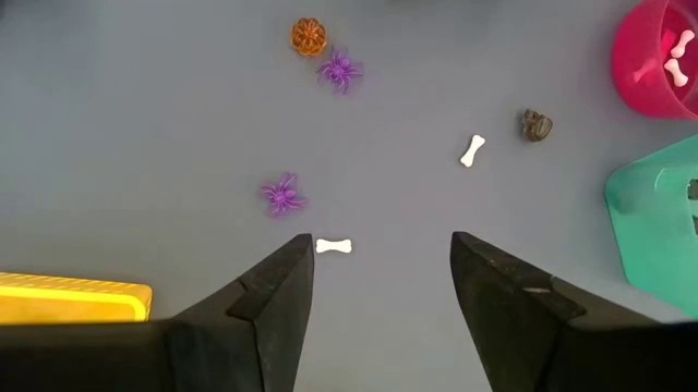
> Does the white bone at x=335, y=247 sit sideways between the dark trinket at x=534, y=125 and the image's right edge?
No
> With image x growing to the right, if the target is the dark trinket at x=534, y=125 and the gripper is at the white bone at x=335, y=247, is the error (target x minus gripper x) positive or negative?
Positive
